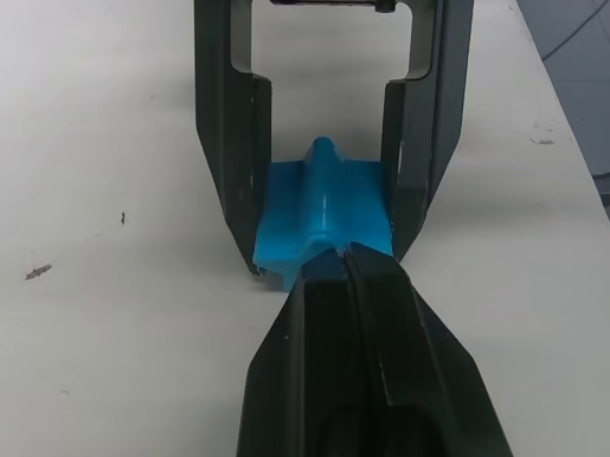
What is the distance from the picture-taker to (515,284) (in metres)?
0.121

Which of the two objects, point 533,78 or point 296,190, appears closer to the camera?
point 296,190

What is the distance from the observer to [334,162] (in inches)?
4.59

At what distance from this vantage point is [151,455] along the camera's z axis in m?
0.104

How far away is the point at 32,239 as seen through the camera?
137mm

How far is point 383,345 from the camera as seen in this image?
0.210 ft

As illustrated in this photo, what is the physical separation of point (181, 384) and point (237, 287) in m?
0.028

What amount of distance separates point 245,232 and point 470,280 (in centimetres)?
6.0

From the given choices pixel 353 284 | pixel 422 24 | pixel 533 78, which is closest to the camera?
pixel 353 284

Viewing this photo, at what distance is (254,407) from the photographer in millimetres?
63

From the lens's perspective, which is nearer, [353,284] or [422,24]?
[353,284]

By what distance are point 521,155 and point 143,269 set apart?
0.117 m

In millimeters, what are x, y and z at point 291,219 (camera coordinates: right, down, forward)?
(-3, -2, 113)

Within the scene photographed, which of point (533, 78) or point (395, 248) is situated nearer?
point (395, 248)

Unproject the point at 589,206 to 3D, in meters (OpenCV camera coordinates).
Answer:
(0.082, -0.006, 0.133)

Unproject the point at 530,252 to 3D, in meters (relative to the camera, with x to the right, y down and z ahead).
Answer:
(0.061, 0.007, 0.126)

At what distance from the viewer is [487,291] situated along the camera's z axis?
0.120 meters

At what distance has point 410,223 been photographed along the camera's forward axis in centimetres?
11.3

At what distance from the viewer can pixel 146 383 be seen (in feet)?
0.370

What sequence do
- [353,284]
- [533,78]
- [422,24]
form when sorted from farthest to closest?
1. [533,78]
2. [422,24]
3. [353,284]

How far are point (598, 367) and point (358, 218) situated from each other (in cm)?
6.7
